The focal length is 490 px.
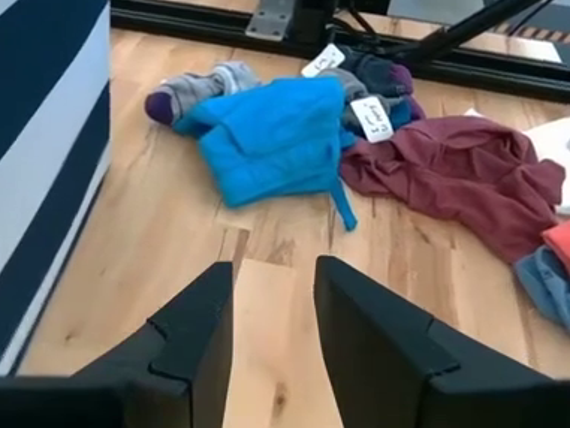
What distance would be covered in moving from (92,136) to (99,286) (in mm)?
119

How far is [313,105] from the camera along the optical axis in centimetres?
44.7

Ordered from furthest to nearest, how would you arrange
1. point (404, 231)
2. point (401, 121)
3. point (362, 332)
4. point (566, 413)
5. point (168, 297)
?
1. point (401, 121)
2. point (404, 231)
3. point (168, 297)
4. point (362, 332)
5. point (566, 413)

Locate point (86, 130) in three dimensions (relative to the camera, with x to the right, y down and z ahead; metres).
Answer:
(-0.151, -0.063, 0.352)

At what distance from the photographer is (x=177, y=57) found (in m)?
0.614

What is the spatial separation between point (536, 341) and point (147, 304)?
0.292m

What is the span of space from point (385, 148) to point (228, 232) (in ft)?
0.603

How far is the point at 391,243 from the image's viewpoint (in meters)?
0.434

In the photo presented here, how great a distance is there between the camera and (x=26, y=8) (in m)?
0.213

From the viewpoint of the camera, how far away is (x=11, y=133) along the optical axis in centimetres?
22.7

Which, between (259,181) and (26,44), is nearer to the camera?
(26,44)

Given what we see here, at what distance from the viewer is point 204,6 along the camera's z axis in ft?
2.269

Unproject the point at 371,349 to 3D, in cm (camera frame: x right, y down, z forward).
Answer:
(1.3, 2.1, 7.7)

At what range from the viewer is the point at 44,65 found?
249 millimetres

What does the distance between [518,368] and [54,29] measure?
0.899ft

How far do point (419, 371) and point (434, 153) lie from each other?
17.01 inches

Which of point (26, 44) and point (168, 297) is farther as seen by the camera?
point (168, 297)

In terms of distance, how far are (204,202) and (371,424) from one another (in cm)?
37.3

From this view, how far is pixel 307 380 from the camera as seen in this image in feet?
1.096

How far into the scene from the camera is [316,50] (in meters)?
0.632

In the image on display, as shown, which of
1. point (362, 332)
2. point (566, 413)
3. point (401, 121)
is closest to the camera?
point (566, 413)

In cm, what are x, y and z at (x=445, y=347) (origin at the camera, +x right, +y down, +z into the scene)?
(2.1, 1.8, 6.9)

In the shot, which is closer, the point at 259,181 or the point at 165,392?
the point at 165,392
